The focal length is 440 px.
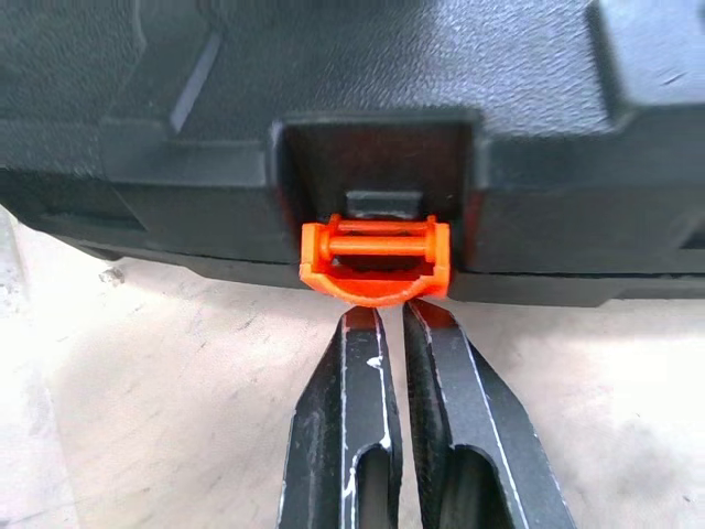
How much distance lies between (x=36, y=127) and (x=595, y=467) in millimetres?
143

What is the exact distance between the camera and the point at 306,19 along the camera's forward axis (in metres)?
0.08

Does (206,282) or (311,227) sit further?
(206,282)

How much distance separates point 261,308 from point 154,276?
4.3 centimetres

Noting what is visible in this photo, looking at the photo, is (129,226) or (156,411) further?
(156,411)

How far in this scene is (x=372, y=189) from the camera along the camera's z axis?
8.1 centimetres

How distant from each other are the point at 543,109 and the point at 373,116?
26mm

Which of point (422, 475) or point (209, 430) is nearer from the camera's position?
point (422, 475)

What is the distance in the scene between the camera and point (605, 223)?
7.1 cm

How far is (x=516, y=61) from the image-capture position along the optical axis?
0.07 m

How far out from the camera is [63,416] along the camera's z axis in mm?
132

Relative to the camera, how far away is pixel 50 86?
0.10 metres

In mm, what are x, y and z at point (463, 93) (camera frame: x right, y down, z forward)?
(19, -28, 70)

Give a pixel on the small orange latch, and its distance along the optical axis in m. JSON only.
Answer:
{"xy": [375, 257], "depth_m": 0.083}

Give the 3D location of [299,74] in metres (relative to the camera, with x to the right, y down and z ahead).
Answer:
(-0.009, -0.035, 0.079)

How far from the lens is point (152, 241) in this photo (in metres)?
0.10

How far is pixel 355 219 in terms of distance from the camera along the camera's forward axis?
84 mm

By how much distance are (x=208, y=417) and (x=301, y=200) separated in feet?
0.24
